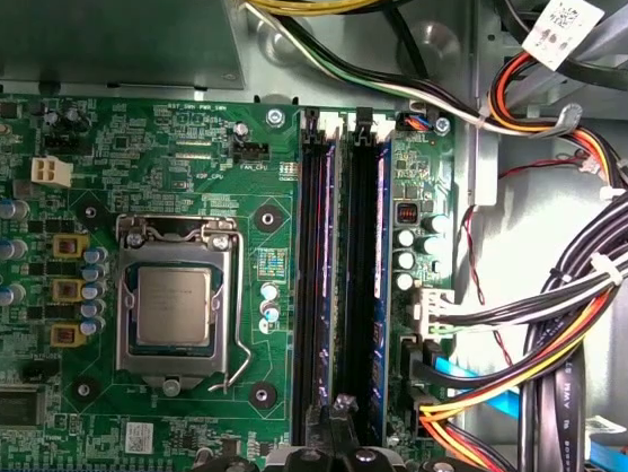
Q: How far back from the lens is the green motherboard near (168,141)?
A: 190 millimeters
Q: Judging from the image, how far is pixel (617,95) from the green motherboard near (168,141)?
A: 182 millimeters
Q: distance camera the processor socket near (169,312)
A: 181 millimeters
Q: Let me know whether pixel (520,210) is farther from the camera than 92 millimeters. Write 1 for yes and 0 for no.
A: 1
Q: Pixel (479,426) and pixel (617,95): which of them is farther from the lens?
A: pixel (479,426)
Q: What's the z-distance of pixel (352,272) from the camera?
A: 188 millimeters
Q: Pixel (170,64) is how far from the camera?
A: 176 millimeters
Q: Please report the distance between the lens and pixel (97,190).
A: 187 millimeters
